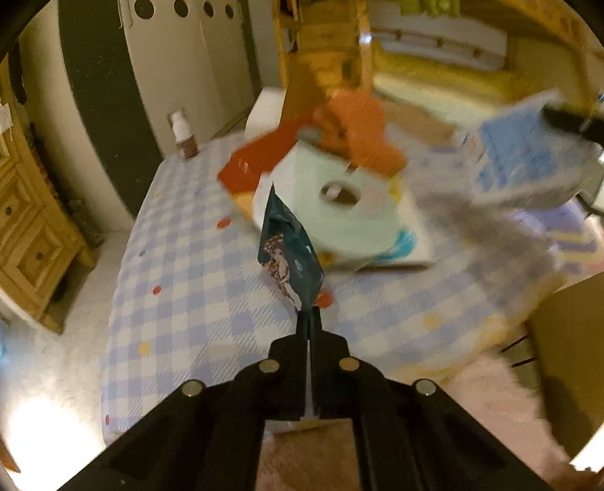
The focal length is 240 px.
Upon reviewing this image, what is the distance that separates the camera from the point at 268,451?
0.317ft

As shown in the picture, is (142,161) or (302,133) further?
(142,161)

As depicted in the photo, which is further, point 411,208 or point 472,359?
point 411,208

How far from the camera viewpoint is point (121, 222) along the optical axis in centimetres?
97.2

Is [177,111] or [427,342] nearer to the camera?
[427,342]

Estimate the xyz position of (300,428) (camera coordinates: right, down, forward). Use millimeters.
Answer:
(-1, 98, 103)

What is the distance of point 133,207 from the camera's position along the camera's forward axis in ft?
3.088

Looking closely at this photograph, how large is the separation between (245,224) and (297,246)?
0.113 meters

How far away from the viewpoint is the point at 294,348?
0.089 meters

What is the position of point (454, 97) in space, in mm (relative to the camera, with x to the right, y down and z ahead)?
(843, -848, 980)

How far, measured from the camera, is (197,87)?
49.61 inches

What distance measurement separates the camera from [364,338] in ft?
0.448

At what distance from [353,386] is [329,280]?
10.5cm

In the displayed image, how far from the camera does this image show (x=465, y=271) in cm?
15.9

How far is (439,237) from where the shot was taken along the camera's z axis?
7.35 inches

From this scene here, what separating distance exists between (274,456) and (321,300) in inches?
4.12

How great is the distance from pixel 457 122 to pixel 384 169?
53.21 inches
